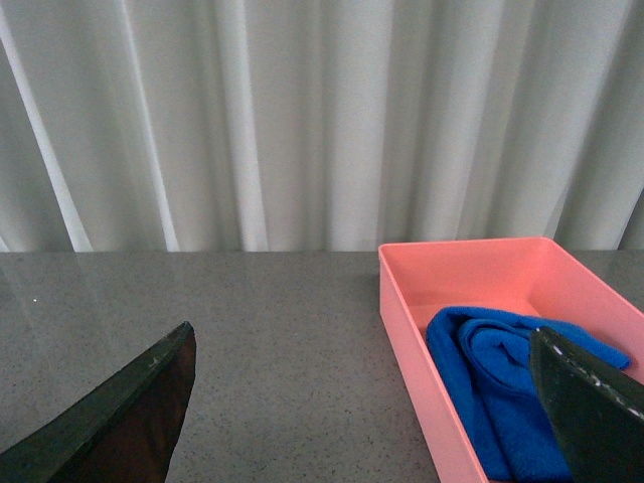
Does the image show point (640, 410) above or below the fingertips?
below
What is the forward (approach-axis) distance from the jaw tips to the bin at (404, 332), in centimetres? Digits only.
25.1
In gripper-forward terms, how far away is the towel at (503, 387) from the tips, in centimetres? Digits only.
19.0
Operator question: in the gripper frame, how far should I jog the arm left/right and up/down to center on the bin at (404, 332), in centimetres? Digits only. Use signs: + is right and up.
[+7.9, -22.7]
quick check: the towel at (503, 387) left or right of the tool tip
right
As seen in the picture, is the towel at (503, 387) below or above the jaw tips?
below
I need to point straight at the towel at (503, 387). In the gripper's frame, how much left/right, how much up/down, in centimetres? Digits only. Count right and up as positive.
[+16.7, -24.2]
